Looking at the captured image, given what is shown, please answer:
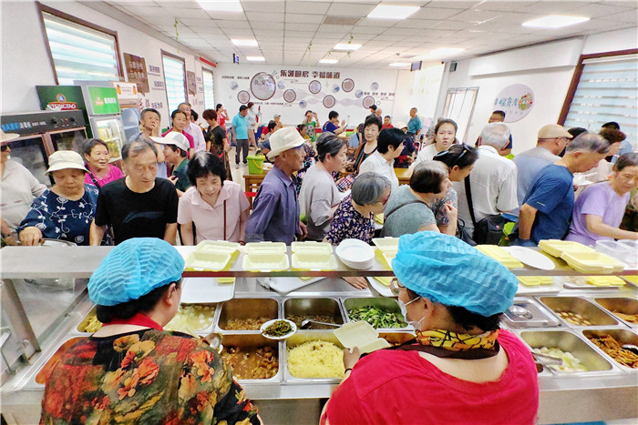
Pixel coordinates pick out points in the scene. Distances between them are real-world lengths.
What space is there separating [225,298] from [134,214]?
112 cm

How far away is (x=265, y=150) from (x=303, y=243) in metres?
4.86

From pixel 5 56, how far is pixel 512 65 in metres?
10.8

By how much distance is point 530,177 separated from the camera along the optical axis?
359 cm

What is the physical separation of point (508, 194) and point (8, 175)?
16.2ft

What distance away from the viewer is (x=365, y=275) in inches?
64.1

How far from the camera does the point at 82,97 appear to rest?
401 centimetres

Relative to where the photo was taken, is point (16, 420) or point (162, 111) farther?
point (162, 111)

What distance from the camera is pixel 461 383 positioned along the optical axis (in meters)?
0.92

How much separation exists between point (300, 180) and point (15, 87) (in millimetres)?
3724

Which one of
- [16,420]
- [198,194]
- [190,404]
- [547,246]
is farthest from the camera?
[198,194]

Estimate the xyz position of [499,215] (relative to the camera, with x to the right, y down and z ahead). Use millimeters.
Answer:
(1998, 30, 3148)

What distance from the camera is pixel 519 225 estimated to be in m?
2.95

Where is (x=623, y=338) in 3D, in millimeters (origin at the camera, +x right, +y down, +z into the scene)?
(2152, 888, 2002)

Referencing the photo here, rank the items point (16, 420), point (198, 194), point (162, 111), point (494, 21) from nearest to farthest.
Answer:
point (16, 420), point (198, 194), point (494, 21), point (162, 111)

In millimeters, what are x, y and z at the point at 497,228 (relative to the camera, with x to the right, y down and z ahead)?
(1921, 177, 3057)

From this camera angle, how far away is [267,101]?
584 inches

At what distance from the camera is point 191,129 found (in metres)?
6.12

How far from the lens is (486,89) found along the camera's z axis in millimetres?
9602

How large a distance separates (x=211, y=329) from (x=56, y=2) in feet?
17.8

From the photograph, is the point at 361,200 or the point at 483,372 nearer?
the point at 483,372

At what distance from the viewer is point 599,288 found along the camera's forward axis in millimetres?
2254

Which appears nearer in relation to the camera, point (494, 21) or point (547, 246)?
point (547, 246)
